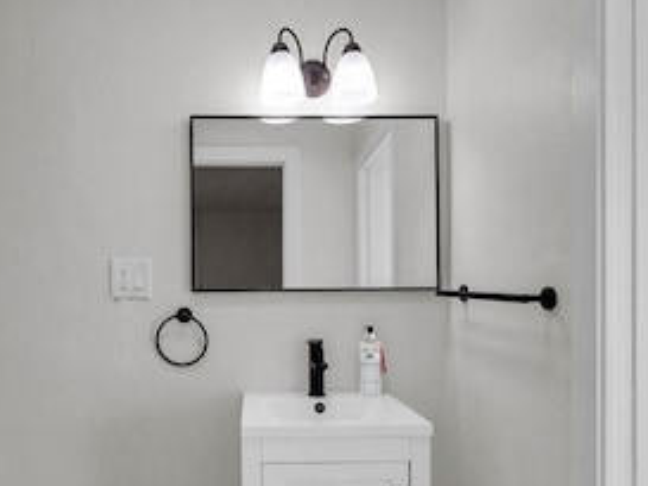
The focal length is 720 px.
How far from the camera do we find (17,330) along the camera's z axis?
6.79 ft

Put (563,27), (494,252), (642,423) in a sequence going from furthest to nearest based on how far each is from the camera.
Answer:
1. (494,252)
2. (563,27)
3. (642,423)

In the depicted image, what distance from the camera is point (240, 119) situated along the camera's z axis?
2.21m

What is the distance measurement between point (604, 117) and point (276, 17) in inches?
49.1

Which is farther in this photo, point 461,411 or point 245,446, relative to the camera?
point 461,411

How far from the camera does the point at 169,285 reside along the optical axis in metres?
2.15

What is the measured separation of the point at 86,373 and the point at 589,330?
4.74 feet

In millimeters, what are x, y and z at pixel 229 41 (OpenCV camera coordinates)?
(-298, -606, 2237)

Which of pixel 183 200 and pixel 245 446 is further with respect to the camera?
pixel 183 200

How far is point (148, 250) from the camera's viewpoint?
2145mm

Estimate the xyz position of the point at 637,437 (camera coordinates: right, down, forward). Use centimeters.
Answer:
(53, 34, 125)

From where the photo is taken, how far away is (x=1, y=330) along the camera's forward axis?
81.2 inches

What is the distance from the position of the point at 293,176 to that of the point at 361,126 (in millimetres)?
259

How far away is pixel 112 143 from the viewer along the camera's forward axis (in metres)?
2.16

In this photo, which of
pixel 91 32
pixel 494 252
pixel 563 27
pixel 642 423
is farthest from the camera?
pixel 91 32

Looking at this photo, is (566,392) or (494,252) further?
(494,252)

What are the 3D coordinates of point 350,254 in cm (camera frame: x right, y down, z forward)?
(7, 4, 222)

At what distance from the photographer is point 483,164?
196 centimetres

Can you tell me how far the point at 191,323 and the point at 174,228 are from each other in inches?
11.6

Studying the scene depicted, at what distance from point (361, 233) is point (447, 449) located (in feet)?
2.36

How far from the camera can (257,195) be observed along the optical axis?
7.21ft

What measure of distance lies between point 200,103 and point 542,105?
105cm

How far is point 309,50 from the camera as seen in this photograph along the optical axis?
7.50 ft
